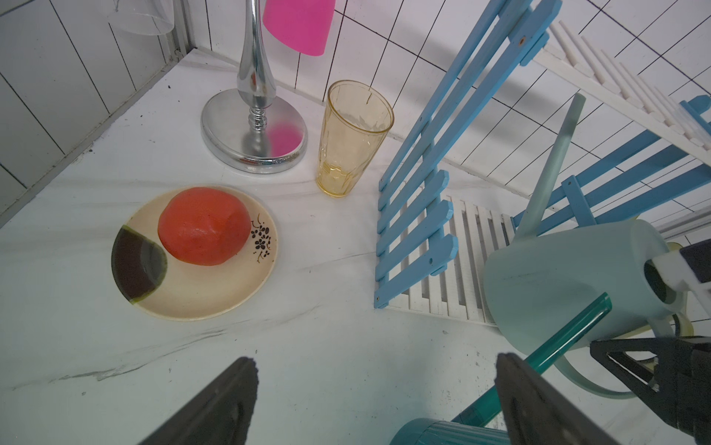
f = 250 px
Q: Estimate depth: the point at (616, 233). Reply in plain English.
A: The camera is 0.252 meters from the point at (616, 233).
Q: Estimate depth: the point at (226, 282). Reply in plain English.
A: The camera is 0.276 meters from the point at (226, 282).
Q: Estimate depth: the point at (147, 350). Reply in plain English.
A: The camera is 0.231 meters from the point at (147, 350).
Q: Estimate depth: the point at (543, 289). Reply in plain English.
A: The camera is 0.301 meters from the point at (543, 289).
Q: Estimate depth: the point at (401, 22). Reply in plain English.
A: The camera is 0.392 meters from the point at (401, 22).
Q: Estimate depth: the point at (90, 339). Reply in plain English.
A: The camera is 0.221 meters from the point at (90, 339).
